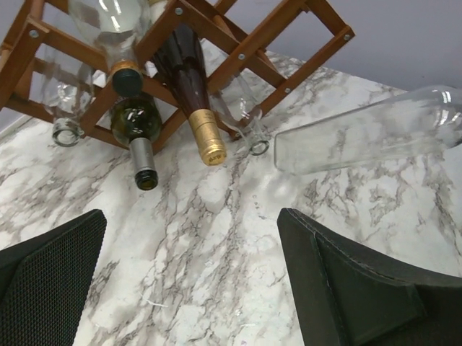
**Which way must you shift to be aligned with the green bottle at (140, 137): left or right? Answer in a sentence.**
In the photo, the green bottle at (140, 137) is found to the left of the gripper.

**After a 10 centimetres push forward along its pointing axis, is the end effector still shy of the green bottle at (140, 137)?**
yep

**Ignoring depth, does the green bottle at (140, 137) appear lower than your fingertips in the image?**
Nope.

